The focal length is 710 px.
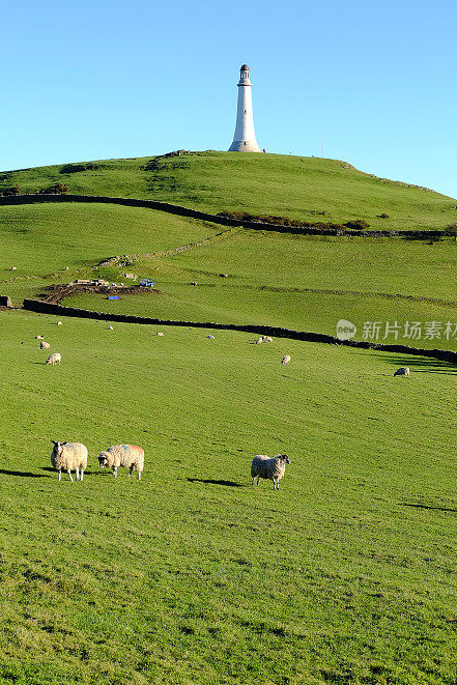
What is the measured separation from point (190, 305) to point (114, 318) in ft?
27.9

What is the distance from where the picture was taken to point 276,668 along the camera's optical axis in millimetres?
12039

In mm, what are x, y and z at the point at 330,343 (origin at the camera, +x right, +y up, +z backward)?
(8350, -85, -58106)

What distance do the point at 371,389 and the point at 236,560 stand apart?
26.5 m

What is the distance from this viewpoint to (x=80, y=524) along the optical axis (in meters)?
17.9

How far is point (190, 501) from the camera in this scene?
70.3 feet

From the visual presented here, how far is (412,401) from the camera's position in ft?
130

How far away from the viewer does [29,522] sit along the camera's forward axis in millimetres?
17612

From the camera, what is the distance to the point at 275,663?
12.2 m

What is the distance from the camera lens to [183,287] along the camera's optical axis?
7487 cm

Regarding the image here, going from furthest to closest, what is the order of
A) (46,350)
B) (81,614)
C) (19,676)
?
(46,350) > (81,614) > (19,676)

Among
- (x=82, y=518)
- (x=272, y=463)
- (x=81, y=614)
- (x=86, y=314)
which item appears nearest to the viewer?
(x=81, y=614)

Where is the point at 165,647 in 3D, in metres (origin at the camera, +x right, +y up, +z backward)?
(-1.10, -5.32, -12.42)

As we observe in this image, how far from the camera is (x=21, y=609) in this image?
13112 millimetres

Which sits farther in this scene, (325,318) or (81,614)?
(325,318)

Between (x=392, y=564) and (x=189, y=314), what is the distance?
47.2 metres

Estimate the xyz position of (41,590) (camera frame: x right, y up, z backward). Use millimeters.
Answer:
(-3662, -4861, -13917)

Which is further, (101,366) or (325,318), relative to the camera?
(325,318)

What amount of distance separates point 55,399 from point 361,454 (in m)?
14.2

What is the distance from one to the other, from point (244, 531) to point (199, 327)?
136 feet

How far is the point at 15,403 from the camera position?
31.1 m

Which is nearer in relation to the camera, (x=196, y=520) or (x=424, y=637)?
(x=424, y=637)

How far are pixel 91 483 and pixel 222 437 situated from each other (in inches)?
325
